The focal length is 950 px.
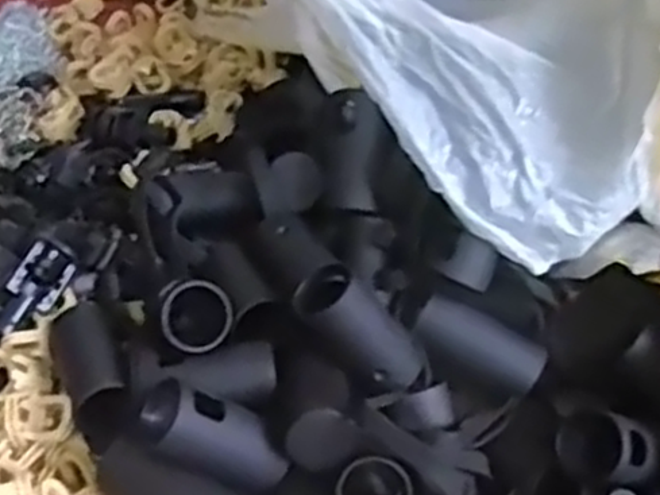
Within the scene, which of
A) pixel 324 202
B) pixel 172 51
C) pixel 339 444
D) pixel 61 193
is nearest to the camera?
pixel 339 444

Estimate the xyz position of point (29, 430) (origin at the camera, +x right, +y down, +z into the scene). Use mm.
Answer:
(-138, 84, 434)

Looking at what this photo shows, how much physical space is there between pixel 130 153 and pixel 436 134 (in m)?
0.205

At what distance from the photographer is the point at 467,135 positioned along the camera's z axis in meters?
0.421

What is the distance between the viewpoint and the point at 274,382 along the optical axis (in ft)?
1.373

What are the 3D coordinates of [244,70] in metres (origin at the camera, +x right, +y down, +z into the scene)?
(-0.054, -0.112, 0.602)

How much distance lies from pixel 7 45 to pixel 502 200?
404 mm

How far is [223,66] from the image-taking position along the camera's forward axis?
604 mm

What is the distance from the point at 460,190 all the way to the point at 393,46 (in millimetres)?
78

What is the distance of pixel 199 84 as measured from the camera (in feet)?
2.037

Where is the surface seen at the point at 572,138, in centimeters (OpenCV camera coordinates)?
(10.6, -4.8, 41.9)

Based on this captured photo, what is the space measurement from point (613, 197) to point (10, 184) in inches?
13.14

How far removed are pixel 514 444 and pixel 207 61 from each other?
0.320m

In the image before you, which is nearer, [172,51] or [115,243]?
[115,243]

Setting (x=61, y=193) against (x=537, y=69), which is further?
(x=61, y=193)

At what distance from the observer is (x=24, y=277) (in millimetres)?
469

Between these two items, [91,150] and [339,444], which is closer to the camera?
[339,444]

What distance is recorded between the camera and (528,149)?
0.417m

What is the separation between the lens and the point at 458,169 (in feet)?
1.374

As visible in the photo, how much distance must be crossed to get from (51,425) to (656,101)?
30.1 cm

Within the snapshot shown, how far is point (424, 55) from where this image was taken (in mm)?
433

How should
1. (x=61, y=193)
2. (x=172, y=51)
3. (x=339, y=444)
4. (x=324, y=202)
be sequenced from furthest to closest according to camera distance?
1. (x=172, y=51)
2. (x=61, y=193)
3. (x=324, y=202)
4. (x=339, y=444)

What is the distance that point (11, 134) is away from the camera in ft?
1.942
